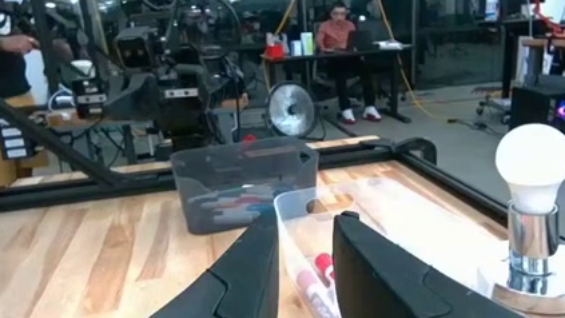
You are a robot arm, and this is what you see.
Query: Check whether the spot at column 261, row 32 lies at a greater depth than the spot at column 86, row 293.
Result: yes
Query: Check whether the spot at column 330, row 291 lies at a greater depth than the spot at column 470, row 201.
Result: no
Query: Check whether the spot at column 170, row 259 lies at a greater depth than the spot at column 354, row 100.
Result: no
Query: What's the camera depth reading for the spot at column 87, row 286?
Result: roughly 46.6 centimetres
